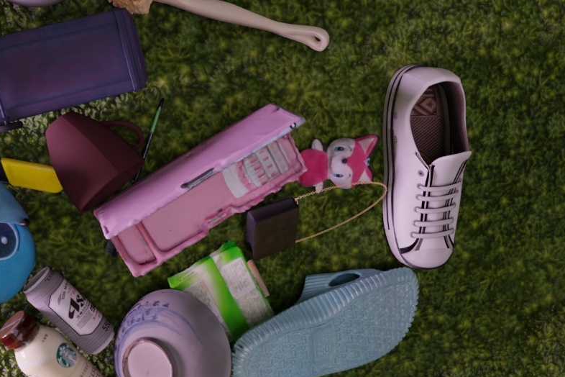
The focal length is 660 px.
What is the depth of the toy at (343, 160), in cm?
76.6
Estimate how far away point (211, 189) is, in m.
0.641
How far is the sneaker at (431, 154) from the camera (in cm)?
76.3
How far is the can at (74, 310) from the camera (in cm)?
73.3
